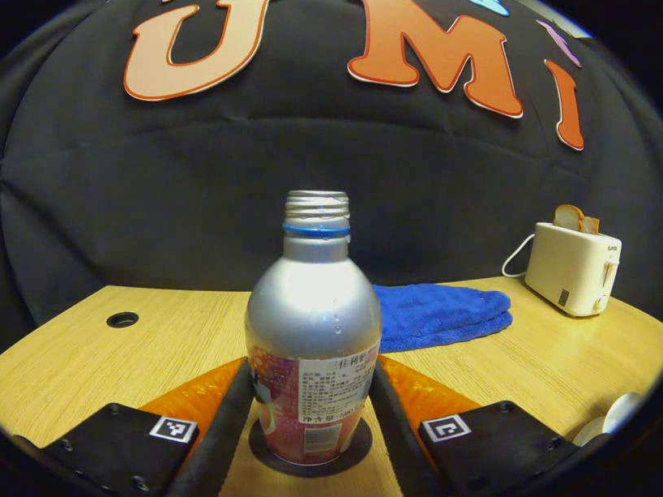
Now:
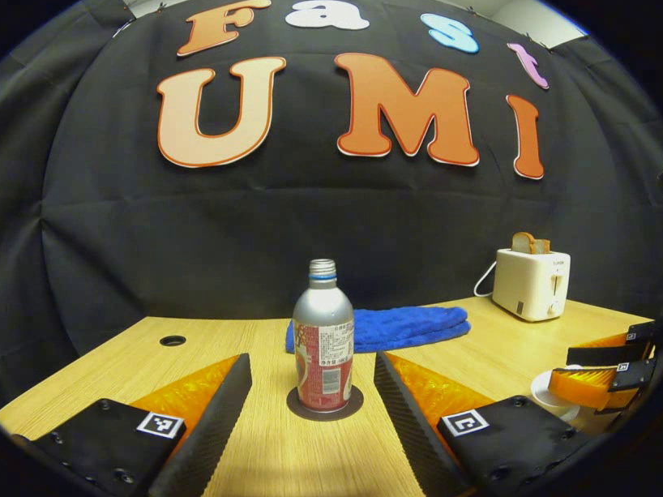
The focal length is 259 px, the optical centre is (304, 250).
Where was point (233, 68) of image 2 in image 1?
[220, 0]
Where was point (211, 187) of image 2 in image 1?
[179, 121]
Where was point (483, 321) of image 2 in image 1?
[523, 312]
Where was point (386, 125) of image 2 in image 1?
[412, 54]
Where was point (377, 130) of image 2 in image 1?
[400, 57]
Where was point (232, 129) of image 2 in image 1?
[210, 54]
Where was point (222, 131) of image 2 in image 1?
[198, 58]
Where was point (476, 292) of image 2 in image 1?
[504, 270]
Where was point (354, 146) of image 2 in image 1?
[370, 71]
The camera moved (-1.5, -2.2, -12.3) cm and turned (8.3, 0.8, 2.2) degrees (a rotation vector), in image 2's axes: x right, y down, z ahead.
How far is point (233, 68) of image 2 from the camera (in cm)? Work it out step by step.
Same point in image 1: (220, 0)
Lens distortion: too large to triangulate
Depth ≈ 38.8 cm
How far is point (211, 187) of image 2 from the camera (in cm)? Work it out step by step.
Same point in image 1: (179, 121)
Lens distortion: too large to triangulate
Depth ≈ 42.3 cm
